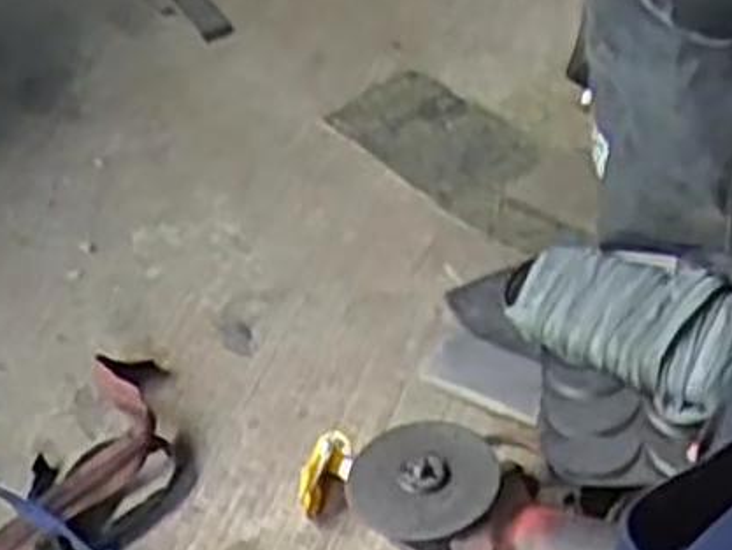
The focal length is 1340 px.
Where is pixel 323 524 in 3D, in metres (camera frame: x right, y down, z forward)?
(-0.027, 0.159, 0.849)

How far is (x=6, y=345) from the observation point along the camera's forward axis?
3.032 ft

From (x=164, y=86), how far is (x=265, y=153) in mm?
95

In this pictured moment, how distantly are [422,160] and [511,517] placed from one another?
0.304 metres

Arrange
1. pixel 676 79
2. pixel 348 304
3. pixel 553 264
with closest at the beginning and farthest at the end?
pixel 676 79 → pixel 553 264 → pixel 348 304

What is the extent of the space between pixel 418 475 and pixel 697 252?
0.212m

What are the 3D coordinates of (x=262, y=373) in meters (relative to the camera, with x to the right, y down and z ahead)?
(-0.071, 0.067, 0.913)

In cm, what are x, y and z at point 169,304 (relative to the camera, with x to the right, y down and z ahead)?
(-13.8, 2.1, 94.2)

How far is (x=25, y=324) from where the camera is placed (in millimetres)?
931

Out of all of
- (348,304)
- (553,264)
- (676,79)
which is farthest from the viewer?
(348,304)

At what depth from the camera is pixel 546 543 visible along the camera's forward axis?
77.3 centimetres

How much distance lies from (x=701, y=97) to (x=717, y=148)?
0.041 metres

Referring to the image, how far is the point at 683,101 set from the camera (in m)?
0.718

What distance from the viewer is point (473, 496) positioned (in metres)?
0.772

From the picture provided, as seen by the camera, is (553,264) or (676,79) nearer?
(676,79)

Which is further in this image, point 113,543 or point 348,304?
point 348,304

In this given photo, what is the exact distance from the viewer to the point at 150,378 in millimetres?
904

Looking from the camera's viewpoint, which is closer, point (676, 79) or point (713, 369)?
point (676, 79)

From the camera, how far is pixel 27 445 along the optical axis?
88.4cm

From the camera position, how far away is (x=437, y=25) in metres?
0.969

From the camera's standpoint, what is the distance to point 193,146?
99.8cm

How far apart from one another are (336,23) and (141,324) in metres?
0.261

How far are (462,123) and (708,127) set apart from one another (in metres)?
0.265
